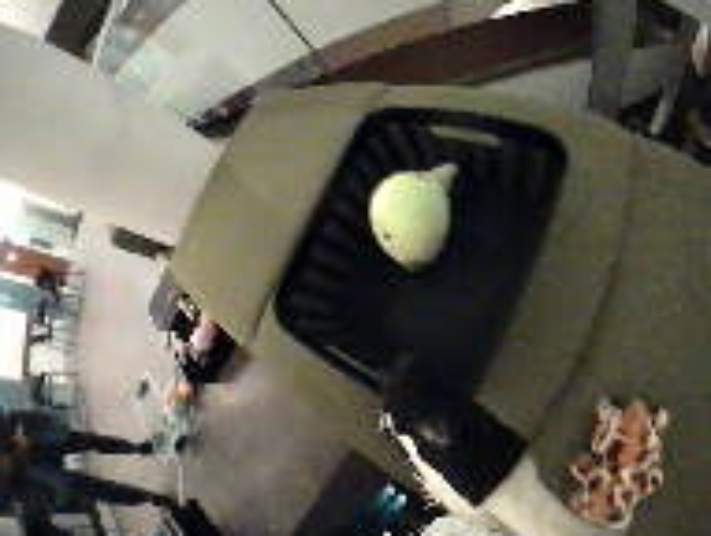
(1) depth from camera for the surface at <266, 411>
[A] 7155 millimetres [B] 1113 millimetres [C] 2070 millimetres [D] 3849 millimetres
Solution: B
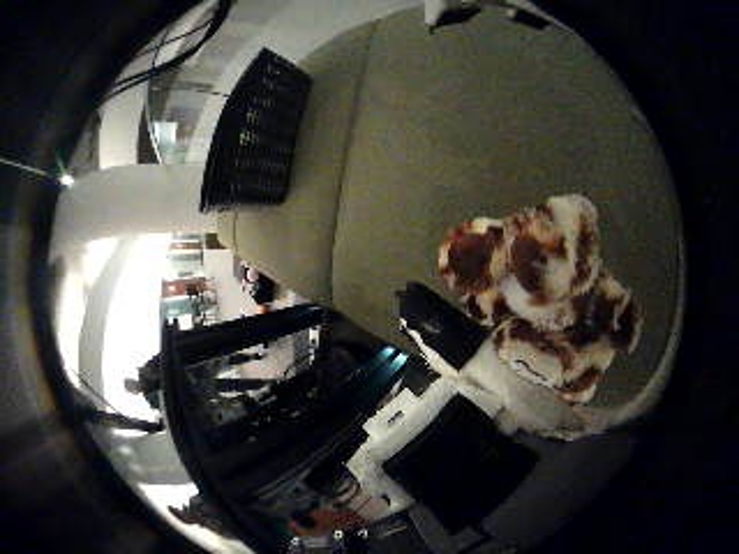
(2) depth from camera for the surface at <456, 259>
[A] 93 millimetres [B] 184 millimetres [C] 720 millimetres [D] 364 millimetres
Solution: A
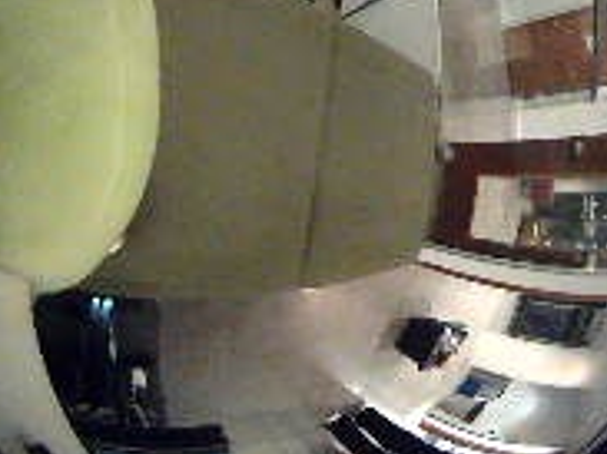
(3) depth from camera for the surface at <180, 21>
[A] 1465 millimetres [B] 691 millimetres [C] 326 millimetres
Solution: C
